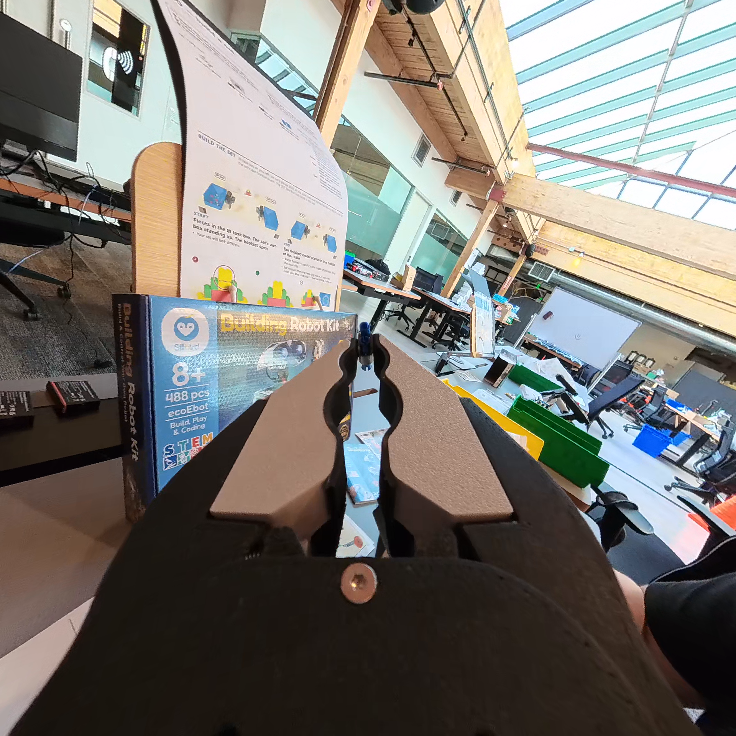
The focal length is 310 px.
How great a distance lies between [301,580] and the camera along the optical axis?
51 millimetres

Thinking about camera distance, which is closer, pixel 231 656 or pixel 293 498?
pixel 231 656

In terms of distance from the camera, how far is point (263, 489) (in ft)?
0.23

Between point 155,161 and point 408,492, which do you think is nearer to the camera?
point 408,492

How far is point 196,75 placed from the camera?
1.058ft

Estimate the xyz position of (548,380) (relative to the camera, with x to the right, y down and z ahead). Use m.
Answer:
(0.979, 0.065, 1.672)

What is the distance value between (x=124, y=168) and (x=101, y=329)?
277.2cm

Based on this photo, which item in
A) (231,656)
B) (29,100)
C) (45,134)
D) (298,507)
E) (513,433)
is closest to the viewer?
(231,656)

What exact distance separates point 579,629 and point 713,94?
296.70 inches

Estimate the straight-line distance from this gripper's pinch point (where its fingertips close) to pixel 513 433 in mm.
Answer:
659

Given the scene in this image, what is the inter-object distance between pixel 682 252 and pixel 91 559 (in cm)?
720.1

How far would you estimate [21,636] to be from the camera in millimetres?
217

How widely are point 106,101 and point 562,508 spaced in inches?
187.43

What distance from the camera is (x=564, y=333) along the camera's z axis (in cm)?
359.2

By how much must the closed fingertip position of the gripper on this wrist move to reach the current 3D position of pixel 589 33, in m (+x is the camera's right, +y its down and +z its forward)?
(2.891, -4.340, 3.872)

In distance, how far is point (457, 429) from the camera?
0.08m

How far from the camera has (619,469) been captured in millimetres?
3584

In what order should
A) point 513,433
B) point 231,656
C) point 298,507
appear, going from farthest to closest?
point 513,433, point 298,507, point 231,656

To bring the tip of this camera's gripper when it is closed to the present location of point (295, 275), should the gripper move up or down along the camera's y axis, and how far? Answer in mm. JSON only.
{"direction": "up", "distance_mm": 130}

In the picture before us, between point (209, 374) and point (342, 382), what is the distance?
0.25 metres

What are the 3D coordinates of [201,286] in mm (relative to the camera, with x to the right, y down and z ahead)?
(-197, -96, 364)

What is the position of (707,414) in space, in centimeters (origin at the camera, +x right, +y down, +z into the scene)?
(543.1, 74.0, 494.6)

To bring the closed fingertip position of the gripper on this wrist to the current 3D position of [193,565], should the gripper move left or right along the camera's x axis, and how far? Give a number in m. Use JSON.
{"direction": "left", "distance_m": 0.031}

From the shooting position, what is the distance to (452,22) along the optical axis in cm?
321.7

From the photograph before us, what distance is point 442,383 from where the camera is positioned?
0.10 meters

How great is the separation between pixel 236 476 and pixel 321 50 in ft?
17.14

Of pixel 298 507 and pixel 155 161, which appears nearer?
pixel 298 507
